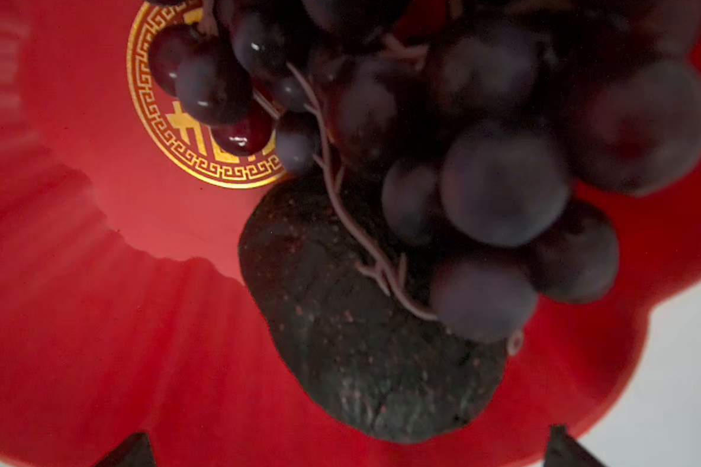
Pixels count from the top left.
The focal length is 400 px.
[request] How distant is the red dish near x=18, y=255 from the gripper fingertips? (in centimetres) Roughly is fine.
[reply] 13 centimetres
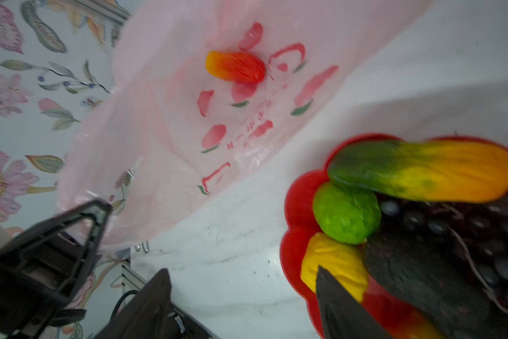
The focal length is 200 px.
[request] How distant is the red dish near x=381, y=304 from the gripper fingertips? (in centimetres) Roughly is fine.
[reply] 25 centimetres
